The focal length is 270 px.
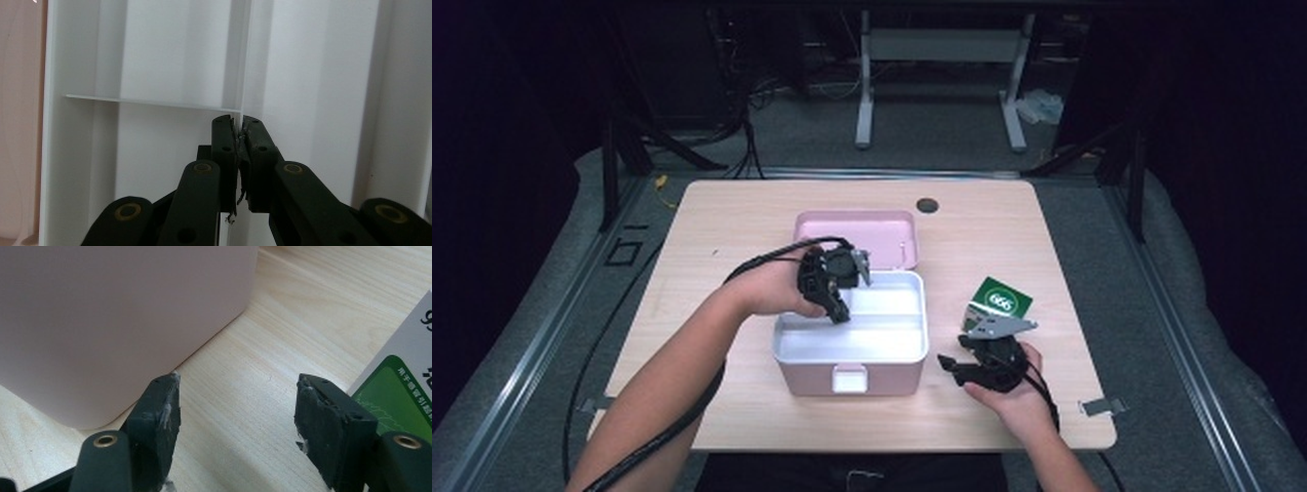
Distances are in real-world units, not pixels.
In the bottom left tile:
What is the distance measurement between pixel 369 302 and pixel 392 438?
159mm

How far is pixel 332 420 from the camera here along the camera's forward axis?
2.92 inches

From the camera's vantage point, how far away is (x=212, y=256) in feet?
0.42

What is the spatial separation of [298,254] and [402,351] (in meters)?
0.15

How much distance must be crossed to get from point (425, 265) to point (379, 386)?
16.0cm

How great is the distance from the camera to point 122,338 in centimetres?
11.4

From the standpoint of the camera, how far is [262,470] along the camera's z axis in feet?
0.43

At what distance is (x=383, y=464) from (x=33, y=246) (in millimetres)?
104

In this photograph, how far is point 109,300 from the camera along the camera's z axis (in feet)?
0.32

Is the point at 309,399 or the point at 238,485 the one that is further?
the point at 238,485

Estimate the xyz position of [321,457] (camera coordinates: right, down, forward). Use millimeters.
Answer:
(33, 27, 82)

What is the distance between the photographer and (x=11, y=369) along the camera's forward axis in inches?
3.45

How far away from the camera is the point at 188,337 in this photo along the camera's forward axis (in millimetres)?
153

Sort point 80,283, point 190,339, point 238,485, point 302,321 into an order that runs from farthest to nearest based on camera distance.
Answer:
point 302,321
point 190,339
point 238,485
point 80,283

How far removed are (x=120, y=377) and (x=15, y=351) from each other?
0.161ft

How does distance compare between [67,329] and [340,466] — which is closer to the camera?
[340,466]

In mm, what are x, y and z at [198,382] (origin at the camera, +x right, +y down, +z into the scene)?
(-11, 8, 161)

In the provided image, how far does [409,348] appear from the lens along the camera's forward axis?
0.342ft

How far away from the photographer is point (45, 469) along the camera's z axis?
135mm

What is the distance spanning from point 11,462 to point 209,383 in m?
0.11

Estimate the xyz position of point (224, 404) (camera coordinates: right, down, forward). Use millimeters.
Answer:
(4, 20, 152)

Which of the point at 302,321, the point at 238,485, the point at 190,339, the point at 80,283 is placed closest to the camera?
the point at 80,283
